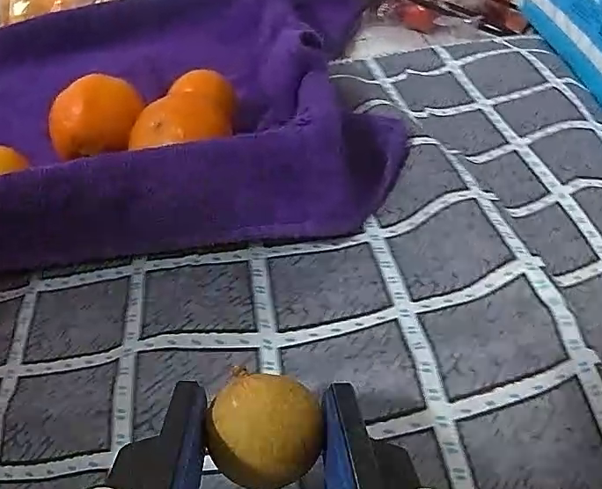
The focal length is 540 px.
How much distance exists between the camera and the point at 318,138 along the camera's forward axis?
17.9 cm

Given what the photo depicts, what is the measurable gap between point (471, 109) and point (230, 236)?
5.55 inches

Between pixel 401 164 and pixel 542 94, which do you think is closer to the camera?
pixel 401 164

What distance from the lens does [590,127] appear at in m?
0.22

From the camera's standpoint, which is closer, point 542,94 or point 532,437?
point 532,437

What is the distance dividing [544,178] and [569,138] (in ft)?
0.10

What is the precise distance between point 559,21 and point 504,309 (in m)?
0.21

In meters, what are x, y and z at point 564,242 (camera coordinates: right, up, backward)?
(0.092, 0.001, -0.174)

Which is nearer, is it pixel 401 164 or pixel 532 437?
pixel 532 437

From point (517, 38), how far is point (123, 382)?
0.958 feet

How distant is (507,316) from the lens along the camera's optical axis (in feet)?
0.49

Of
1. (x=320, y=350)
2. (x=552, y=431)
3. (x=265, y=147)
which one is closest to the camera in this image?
(x=552, y=431)

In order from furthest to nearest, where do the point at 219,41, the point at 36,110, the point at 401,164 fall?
1. the point at 219,41
2. the point at 36,110
3. the point at 401,164

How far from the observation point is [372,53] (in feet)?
1.02

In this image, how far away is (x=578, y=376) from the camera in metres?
0.13

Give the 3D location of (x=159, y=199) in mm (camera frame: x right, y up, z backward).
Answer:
(-48, 16, -180)

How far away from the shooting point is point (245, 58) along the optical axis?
0.30 meters

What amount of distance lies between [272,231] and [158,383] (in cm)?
6.7

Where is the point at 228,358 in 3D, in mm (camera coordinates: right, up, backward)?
(-21, -33, -155)

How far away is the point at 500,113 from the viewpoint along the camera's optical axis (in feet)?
0.80

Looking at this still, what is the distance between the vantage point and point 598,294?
15.6 centimetres

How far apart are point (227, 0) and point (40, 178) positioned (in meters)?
0.21

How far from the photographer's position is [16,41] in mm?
319
